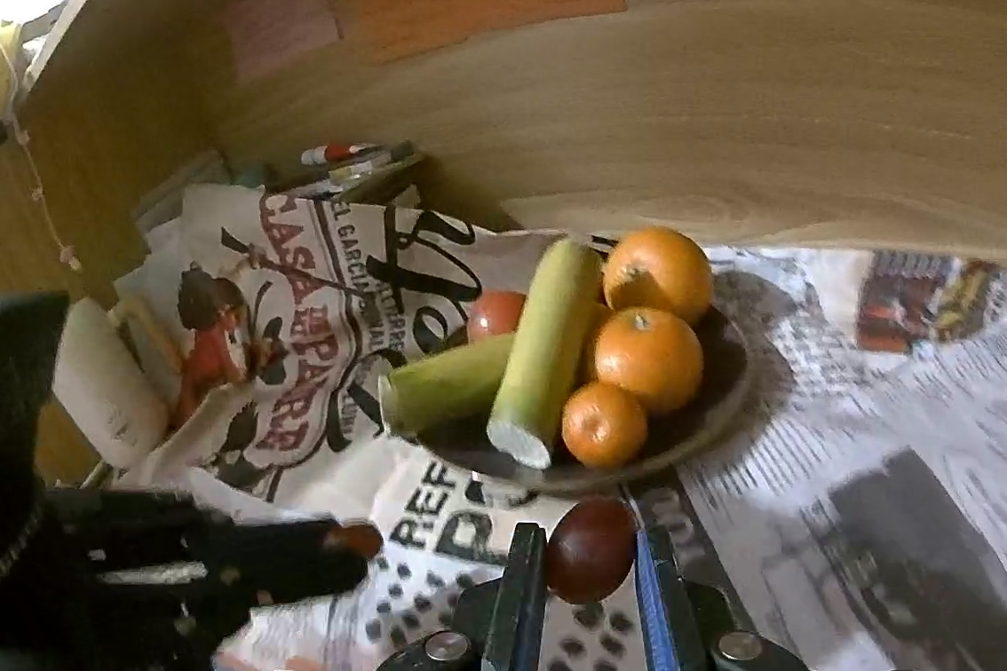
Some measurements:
Tell me the width of the yellow-green cut stalk seen at (538, 380) in the real world. Give it in cm. -> around 3.2 centimetres
What is the true 3D distance from the yellow-green cut stalk seen at (538, 380) to the dark plate seen at (677, 436)? Give it in cm. -> around 7.0 centimetres
What is the real-world size of the yellow-green cut stalk seen at (538, 380) at its longest? Give it in cm. -> around 11.5 centimetres
